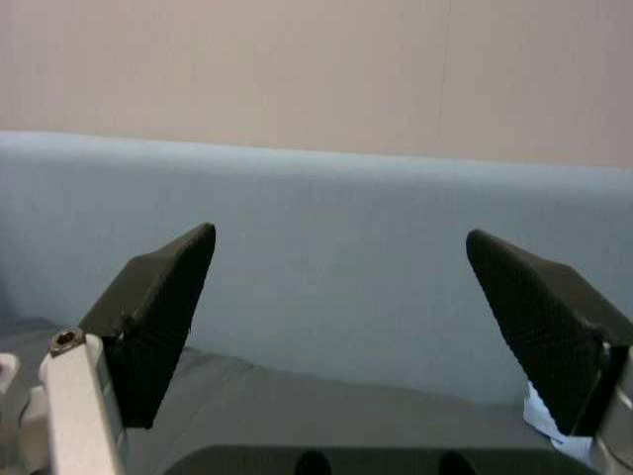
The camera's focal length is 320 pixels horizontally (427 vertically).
Find out if point (569, 88) is farther than 40 inches from the camera
Reply YES or NO.
Answer:
NO
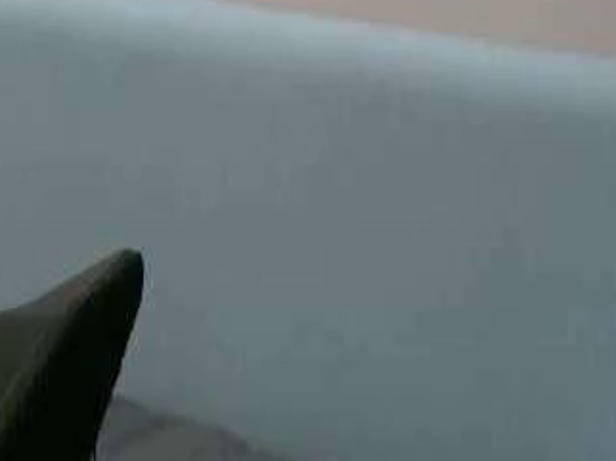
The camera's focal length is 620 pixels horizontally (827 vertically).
Find out if point (592, 270) is farther than 20 inches from the camera
Reply YES or NO.
Answer:
YES
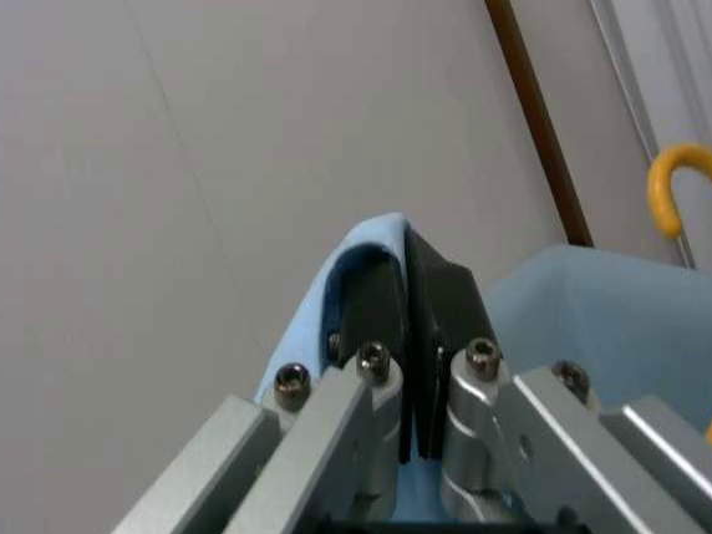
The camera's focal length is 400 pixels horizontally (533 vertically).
Find out if point (42, 8) is farther than 20 inches from the camera
Reply YES or NO.
Answer:
YES
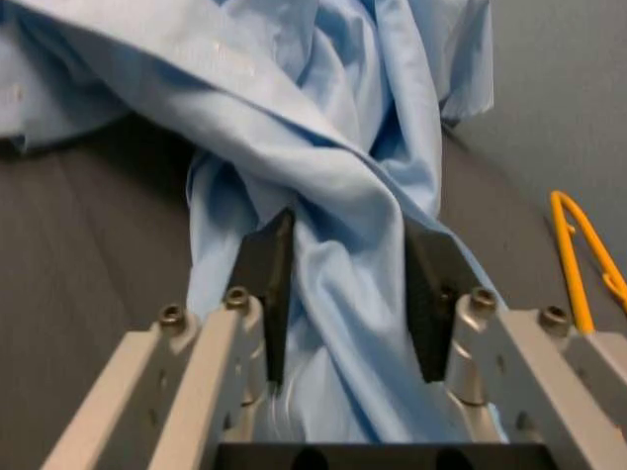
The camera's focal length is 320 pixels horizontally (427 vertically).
Find out if point (357, 179) is farther than 2.6 inches from the camera
Reply YES or NO.
Answer:
YES
